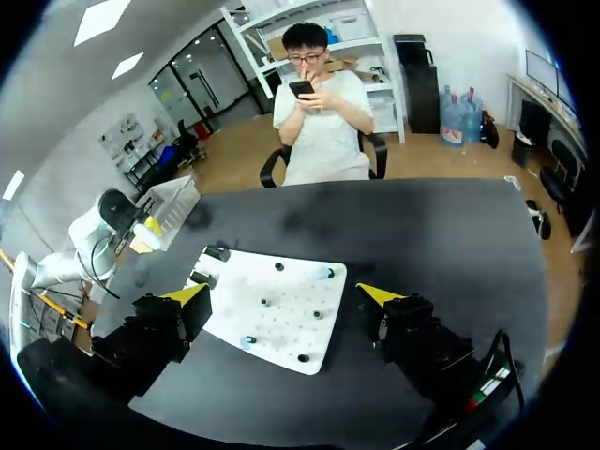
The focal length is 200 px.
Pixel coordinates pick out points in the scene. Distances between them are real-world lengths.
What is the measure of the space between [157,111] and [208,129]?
1.426 meters

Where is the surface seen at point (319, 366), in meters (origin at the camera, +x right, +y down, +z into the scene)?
(0.036, 0.177, 0.188)

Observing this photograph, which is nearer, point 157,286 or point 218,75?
point 157,286

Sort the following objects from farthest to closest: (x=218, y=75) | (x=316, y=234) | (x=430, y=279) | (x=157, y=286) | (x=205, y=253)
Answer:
1. (x=218, y=75)
2. (x=157, y=286)
3. (x=205, y=253)
4. (x=316, y=234)
5. (x=430, y=279)

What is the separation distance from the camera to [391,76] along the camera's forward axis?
3.953 ft

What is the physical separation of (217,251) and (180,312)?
298mm

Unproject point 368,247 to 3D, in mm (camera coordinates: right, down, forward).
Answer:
(118, 42, 277)

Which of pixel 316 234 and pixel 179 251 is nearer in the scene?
pixel 316 234

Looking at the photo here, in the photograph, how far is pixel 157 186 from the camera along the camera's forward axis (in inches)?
25.87

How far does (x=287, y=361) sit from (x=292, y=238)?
20.3 centimetres

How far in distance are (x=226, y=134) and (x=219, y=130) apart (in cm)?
67.5

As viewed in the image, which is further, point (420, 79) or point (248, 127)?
point (248, 127)

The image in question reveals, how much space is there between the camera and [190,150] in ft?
10.034

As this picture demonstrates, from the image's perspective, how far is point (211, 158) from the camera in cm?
301.2

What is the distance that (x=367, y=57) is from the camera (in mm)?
1341

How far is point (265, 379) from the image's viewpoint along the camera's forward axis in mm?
198

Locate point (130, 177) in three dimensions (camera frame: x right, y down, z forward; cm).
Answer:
(-309.4, -80.2, 291.2)

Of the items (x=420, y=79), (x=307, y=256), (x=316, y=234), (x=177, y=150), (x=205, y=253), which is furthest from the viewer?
(x=177, y=150)

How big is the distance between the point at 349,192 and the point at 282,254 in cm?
17.0

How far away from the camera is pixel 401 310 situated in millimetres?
64

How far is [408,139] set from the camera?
5.087 ft

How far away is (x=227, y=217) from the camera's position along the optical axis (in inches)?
18.02

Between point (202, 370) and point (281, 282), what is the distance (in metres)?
0.204
